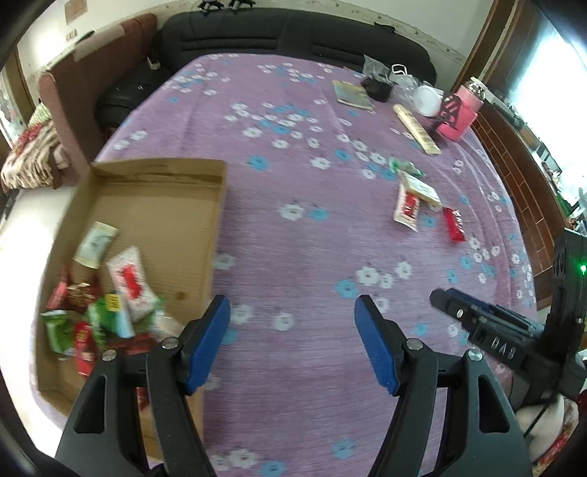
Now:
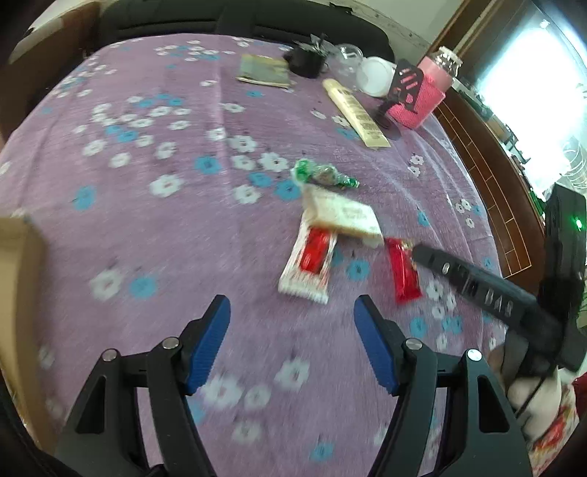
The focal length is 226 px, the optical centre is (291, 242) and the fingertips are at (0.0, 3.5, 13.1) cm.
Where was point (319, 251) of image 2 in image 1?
[411, 204]
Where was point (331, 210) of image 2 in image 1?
[415, 185]
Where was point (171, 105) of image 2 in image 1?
[302, 114]
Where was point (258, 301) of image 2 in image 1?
[383, 228]
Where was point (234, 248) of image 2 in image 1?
[368, 201]
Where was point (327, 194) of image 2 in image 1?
[411, 177]
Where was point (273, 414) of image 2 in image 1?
[394, 294]
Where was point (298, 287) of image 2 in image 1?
[403, 221]
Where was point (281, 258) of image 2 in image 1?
[392, 208]
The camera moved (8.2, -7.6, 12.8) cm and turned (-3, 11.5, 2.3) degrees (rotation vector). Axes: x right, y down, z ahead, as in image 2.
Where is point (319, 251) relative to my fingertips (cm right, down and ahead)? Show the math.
Match in image 1: (411, 204)
Lens distortion: too large to triangulate
Estimated depth ≈ 16.2 cm
Right of the camera = (x - centre x) · depth / focal length = (319 - 291) · 16.2 / 226 = 2.0 cm
Down from the camera = (y - centre y) · depth / focal length = (251 - 242) · 16.2 / 226 = 0.6 cm
Offset = (right, down, depth) - fingertips = (2.0, 0.6, 16.2) - (0.0, 3.5, 13.1) = (2.0, -2.9, 3.1) cm
Would closing now pinch that exact spot? no
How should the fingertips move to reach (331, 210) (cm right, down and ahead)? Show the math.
Match in image 1: (415, 185)
Lens distortion: too large to triangulate
Estimated depth ≈ 17.3 cm
Right of the camera = (x - centre x) · depth / focal length = (331 - 291) · 17.3 / 226 = 3.1 cm
Down from the camera = (y - centre y) · depth / focal length = (210 - 242) · 17.3 / 226 = -2.4 cm
Offset = (right, down, depth) - fingertips = (3.1, -2.4, 17.3) - (0.0, 3.5, 13.1) = (3.1, -5.9, 4.2) cm
Would closing now pinch that exact spot? no
